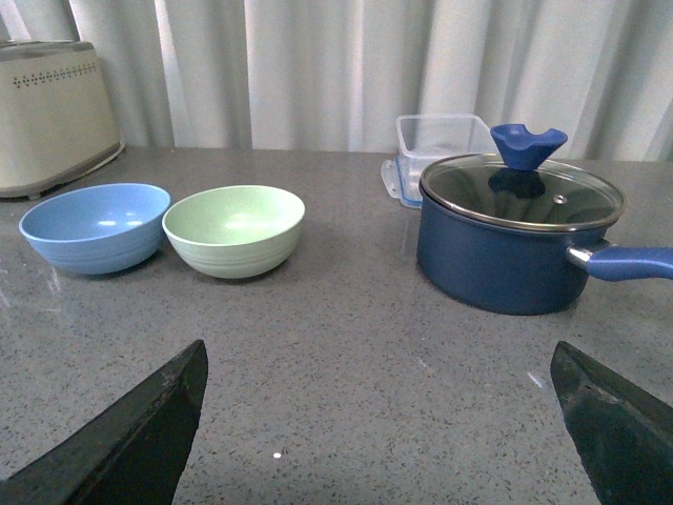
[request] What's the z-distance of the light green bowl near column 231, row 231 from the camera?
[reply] Close to 45.8 cm.
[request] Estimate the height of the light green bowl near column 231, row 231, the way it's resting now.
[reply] I'd say 5.7 cm.
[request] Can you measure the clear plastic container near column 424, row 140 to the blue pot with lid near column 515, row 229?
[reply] Roughly 45.6 cm.
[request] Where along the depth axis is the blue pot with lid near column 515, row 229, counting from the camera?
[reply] I'd estimate 31.0 cm.
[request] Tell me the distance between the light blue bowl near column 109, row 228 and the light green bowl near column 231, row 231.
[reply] Around 13.7 cm.
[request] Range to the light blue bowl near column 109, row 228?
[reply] Maybe 46.2 cm.
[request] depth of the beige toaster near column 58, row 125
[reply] Approximately 58.4 cm.
